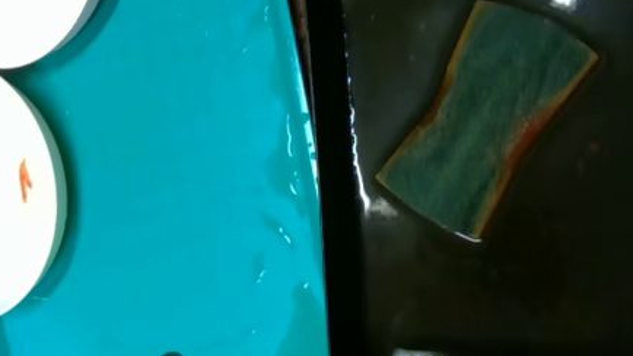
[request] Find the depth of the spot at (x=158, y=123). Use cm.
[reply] I'd say 29.1 cm.
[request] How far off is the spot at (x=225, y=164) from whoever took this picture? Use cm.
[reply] Roughly 27.6 cm.
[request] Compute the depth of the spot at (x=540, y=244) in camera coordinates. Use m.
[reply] It's roughly 0.218 m from the lens.
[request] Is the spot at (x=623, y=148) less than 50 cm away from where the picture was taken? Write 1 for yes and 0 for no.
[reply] 1
